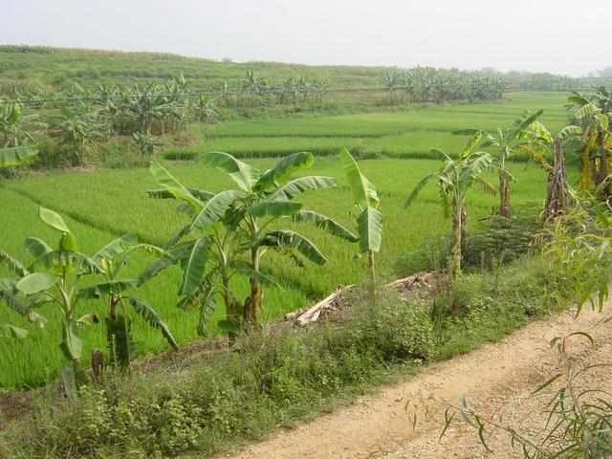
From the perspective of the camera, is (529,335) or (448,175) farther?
(448,175)

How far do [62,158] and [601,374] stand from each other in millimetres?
16426

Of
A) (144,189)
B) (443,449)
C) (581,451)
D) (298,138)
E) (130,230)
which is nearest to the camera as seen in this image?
(581,451)

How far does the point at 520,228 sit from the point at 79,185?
35.0ft

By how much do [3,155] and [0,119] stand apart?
42.9 ft

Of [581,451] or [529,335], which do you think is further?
[529,335]

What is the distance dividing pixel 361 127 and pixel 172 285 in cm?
1865

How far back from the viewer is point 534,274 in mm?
6266

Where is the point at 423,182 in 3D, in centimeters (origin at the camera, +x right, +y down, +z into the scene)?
(139, -56, 723)

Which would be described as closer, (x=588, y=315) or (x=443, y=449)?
(x=443, y=449)

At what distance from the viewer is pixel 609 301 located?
6.11m

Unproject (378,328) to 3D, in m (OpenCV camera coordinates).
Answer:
(0.59, 0.81, 5.01)

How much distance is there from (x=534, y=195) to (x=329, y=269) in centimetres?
628

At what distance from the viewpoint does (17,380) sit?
509 cm

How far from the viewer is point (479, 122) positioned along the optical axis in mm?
25500

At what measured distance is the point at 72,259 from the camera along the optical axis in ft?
14.6

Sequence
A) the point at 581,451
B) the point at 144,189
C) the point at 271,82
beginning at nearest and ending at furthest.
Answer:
1. the point at 581,451
2. the point at 144,189
3. the point at 271,82

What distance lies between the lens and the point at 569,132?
9.42m

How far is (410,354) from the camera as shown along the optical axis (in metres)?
4.95

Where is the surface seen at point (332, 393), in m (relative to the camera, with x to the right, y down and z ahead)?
(0.19, 1.19, 4.42)

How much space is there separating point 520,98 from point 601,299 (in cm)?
4933

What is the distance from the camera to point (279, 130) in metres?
24.2

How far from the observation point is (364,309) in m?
5.25
